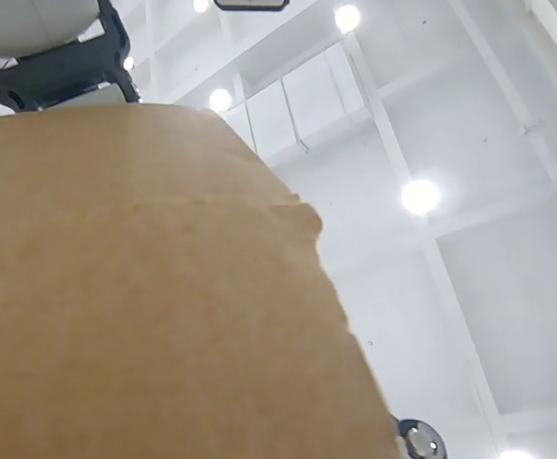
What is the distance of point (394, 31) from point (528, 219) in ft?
9.076

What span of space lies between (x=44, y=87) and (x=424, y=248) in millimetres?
4861

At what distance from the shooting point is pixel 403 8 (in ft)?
17.187

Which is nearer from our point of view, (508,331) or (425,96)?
(508,331)

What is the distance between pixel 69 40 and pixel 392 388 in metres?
4.929

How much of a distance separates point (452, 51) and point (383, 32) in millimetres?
901

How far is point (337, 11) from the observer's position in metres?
5.729

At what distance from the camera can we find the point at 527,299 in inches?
166.80

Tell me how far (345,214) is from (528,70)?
2.431 m

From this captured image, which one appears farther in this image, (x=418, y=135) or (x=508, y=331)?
(x=418, y=135)

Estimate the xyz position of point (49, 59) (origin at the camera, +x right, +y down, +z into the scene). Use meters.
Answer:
(-0.070, -0.053, 0.114)

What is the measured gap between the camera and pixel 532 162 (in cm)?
439.0

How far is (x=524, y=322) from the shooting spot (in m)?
4.213

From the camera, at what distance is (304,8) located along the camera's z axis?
5663mm

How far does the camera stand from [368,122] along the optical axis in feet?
17.190

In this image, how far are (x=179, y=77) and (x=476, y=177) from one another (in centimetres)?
464.6

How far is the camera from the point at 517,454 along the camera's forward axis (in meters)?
4.020

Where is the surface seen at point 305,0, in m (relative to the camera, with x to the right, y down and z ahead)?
(0.370, -3.208, 5.699)

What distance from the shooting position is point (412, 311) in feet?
15.073

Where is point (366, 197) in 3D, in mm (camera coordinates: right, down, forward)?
(1066, -382, 5062)
